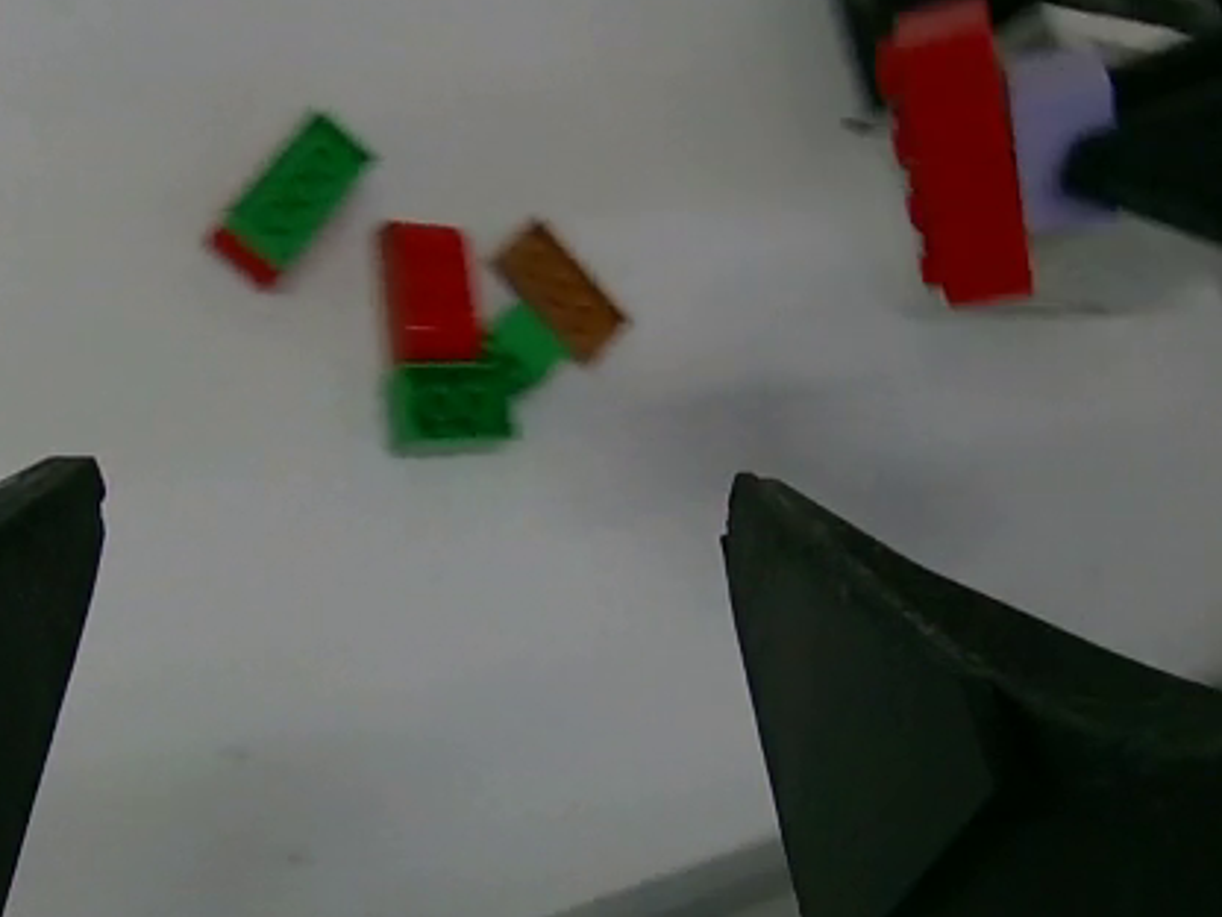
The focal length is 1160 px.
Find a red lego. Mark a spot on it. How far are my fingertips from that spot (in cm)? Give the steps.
Where the fingertips would meet: at (405, 492), depth ≈ 14.9 cm
Red lego: at (424, 257), depth ≈ 45.6 cm
Forward = object depth - fingertip depth = 45.6 - 14.9 = 30.7 cm
Right of the fingertips ≈ -0.5 cm
Down from the fingertips ≈ -5.8 cm
Total distance = √(forward² + right² + down²) = √(30.7² + (-0.5)² + (-5.8)²) = 31.2 cm
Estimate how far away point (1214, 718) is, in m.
0.070
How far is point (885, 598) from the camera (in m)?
0.098
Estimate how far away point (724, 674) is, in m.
0.490
